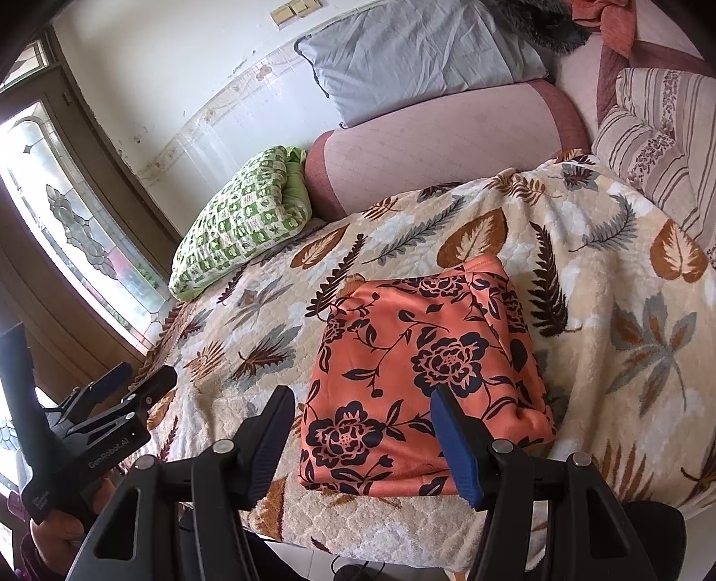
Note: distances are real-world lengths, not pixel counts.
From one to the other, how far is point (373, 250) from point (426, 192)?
0.225 meters

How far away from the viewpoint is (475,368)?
226 millimetres

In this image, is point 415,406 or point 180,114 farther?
point 180,114

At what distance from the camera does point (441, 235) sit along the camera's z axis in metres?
0.490

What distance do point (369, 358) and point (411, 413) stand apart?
8.0 centimetres

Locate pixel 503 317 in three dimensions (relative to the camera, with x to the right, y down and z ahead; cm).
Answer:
(14.2, 2.5, 25.2)

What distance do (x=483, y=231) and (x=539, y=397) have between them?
0.326m

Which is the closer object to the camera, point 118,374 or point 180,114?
point 118,374

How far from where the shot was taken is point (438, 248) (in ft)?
1.539

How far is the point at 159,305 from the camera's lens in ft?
3.570

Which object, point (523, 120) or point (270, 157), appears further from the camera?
point (270, 157)

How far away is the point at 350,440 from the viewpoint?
0.232m

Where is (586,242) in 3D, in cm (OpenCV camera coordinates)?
(32.0, -7.6, 30.4)

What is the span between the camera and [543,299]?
11.91 inches

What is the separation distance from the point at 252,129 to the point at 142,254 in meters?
0.743

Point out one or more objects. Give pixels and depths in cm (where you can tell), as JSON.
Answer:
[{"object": "bed", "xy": [610, 275]}, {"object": "garment", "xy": [428, 382]}, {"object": "green pillow", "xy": [243, 229], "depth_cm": 70.1}]

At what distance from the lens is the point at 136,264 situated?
100.3 cm

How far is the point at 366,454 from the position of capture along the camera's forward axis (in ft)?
0.722
